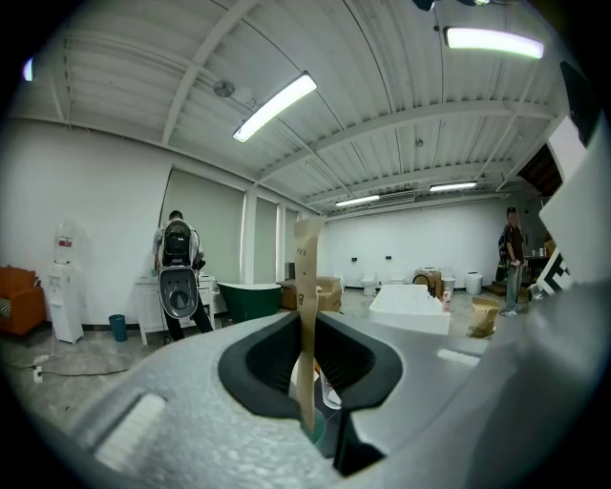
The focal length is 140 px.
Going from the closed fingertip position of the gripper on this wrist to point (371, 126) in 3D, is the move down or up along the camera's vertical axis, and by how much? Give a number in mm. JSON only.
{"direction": "up", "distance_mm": 1616}

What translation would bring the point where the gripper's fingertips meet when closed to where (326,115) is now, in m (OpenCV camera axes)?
(0.285, -1.770, 1.448)

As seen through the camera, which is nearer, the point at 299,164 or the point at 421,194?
the point at 299,164

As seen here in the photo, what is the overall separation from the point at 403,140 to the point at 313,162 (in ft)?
5.516

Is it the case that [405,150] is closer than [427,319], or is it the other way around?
[427,319]

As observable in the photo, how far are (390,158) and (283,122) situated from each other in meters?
2.103

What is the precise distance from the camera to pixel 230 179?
2.659 m

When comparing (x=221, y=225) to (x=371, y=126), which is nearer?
(x=371, y=126)

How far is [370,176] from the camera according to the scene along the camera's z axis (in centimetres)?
300.9

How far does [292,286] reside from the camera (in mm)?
2823

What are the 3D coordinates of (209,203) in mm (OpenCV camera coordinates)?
(-1787, -726, 2392)

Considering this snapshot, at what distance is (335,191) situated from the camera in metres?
3.736

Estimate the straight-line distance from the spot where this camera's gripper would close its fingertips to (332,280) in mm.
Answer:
2757

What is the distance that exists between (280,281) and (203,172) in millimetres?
2953

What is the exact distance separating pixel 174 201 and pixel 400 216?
547.8 cm

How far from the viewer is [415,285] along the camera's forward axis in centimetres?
199.1

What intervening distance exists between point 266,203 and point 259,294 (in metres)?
2.259

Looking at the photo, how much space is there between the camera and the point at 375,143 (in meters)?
2.013

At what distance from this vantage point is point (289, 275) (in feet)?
13.615

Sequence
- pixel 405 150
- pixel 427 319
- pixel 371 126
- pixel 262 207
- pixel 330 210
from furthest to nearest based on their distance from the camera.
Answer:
pixel 330 210, pixel 262 207, pixel 405 150, pixel 371 126, pixel 427 319

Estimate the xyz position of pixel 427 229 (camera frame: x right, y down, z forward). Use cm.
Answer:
(351.9, -36.0, 338.5)

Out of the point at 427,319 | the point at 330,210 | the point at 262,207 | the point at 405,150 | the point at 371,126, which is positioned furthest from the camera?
the point at 330,210

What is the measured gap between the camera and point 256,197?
3.144 meters

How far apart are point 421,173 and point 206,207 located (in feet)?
14.636

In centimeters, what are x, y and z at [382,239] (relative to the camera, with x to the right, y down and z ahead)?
(244.4, -9.4, 418.8)

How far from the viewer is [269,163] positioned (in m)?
2.650

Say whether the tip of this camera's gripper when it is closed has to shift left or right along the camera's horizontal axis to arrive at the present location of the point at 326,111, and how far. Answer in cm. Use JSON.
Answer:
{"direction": "right", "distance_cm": 29.0}
